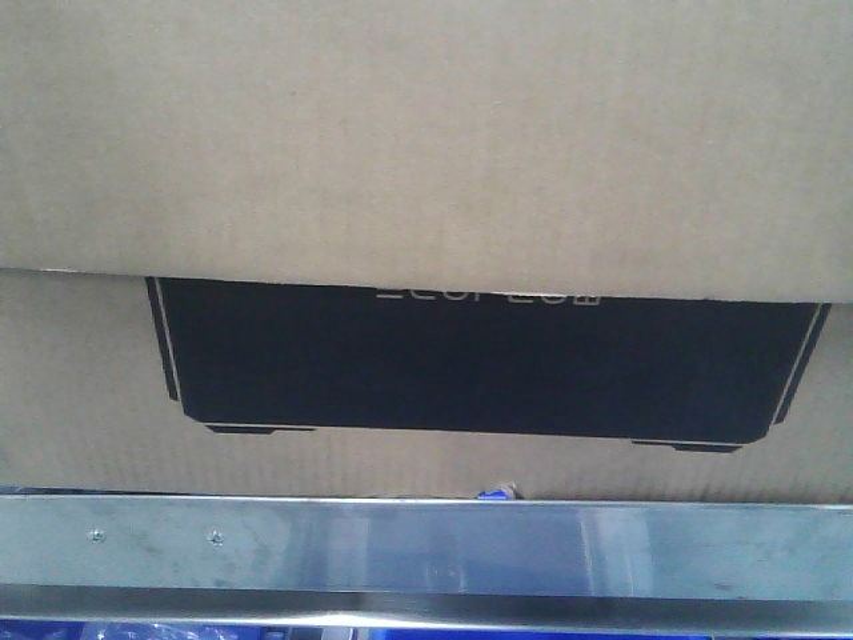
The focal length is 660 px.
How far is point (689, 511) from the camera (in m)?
0.294
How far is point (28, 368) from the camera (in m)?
0.263
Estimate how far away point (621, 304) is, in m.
0.247
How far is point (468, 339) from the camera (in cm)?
25.6
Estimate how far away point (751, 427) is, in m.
0.275
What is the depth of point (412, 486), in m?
0.295
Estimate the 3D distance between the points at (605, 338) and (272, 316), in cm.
12.9
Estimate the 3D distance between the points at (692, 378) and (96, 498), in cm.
26.8
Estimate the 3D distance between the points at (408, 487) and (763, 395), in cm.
15.4
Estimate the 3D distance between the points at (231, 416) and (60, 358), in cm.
7.0
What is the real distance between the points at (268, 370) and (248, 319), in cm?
2.4
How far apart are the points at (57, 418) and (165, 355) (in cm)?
6.1
